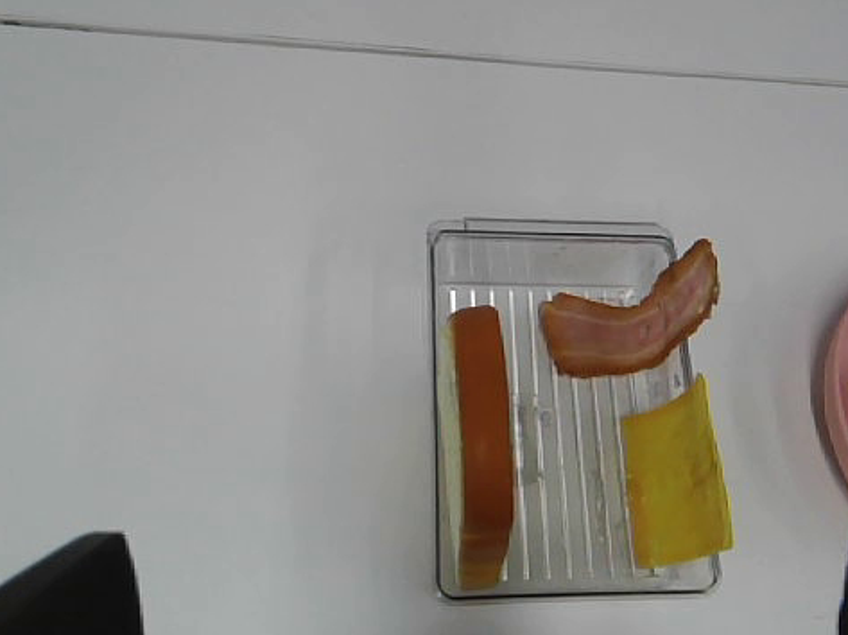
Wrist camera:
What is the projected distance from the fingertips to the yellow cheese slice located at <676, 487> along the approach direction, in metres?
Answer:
0.288
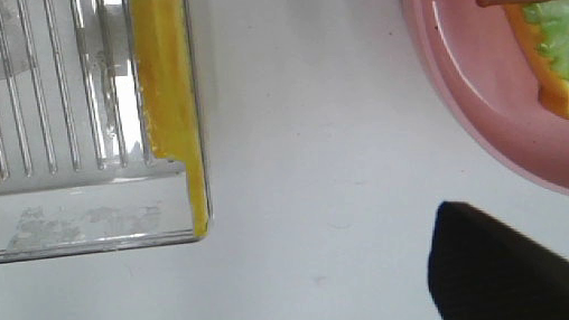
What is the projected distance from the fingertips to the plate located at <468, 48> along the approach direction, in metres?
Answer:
0.131
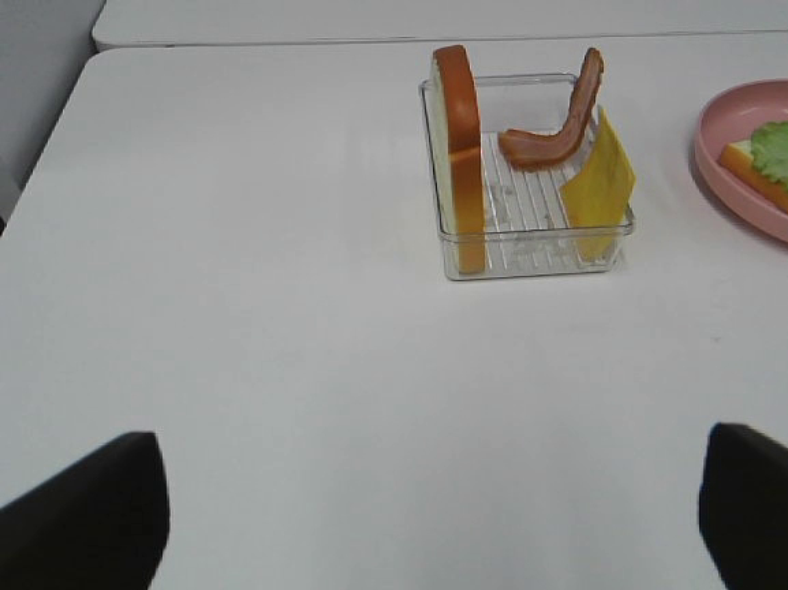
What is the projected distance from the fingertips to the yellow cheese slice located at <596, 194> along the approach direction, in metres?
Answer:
0.391
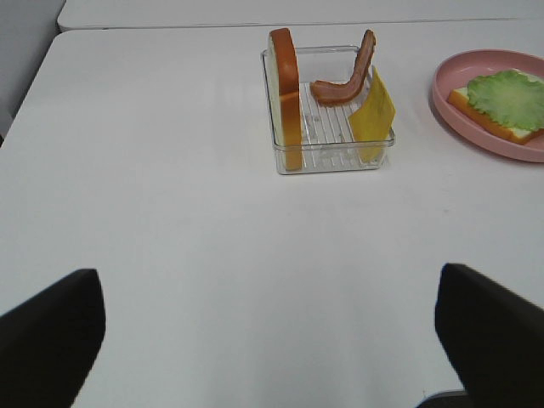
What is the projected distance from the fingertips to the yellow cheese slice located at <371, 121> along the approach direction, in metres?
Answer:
0.391
